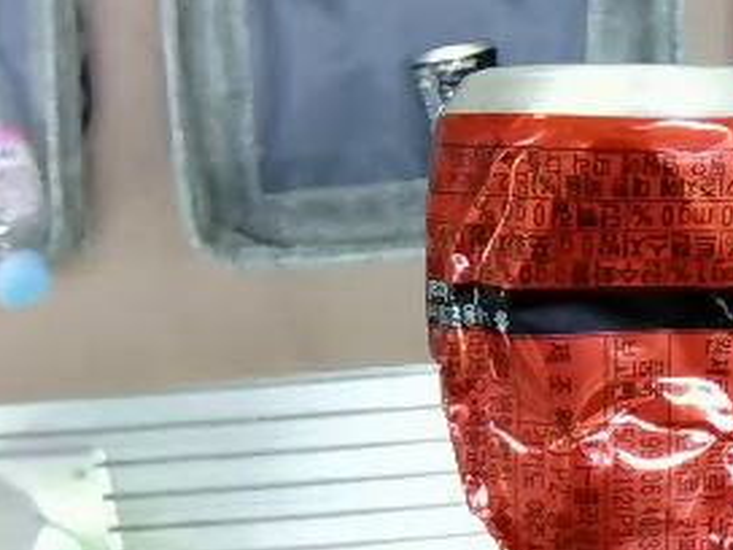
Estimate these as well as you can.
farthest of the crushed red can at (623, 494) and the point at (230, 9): the point at (230, 9)
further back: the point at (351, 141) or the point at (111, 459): the point at (111, 459)
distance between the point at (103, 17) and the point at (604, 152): 0.549 m
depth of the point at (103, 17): 0.595 m
